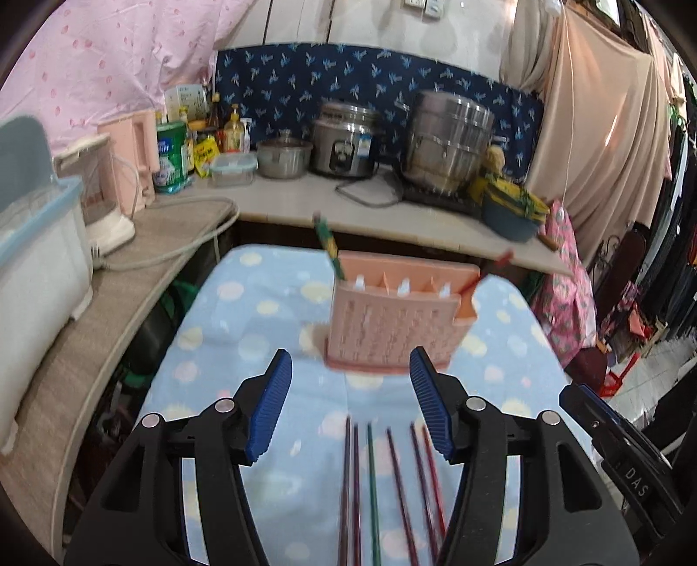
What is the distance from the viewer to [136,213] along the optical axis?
47.5cm

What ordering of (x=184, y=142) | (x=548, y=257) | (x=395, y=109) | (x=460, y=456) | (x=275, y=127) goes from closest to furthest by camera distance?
1. (x=460, y=456)
2. (x=184, y=142)
3. (x=548, y=257)
4. (x=395, y=109)
5. (x=275, y=127)

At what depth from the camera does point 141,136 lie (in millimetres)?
390

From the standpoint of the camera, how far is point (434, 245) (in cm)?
63.5

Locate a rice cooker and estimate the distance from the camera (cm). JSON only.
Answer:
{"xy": [343, 145], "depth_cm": 76.8}

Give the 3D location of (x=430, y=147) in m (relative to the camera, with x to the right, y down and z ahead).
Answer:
(0.238, -0.395, 0.691)

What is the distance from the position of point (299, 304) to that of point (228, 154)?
0.66 meters

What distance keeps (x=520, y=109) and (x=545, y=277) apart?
73.2 cm

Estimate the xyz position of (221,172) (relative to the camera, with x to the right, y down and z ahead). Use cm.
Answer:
(-36.8, -31.4, 65.9)

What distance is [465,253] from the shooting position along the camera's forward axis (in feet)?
2.13

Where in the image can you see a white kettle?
(100, 191)

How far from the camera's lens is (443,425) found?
7.2 cm

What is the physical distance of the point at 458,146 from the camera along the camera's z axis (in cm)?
66.2

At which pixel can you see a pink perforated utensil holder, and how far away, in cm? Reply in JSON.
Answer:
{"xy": [392, 322], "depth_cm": 29.1}

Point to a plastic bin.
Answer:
[34, 257]

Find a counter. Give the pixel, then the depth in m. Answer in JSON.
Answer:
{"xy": [287, 200], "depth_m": 0.673}

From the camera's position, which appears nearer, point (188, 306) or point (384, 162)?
point (188, 306)

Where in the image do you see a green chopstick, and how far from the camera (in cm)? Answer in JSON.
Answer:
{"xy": [329, 245], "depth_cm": 22.6}

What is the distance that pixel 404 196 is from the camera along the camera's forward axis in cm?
78.5

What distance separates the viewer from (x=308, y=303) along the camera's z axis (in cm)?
44.3

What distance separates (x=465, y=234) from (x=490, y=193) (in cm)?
19.4

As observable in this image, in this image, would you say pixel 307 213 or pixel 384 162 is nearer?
pixel 307 213

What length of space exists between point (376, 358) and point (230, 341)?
8.19 inches
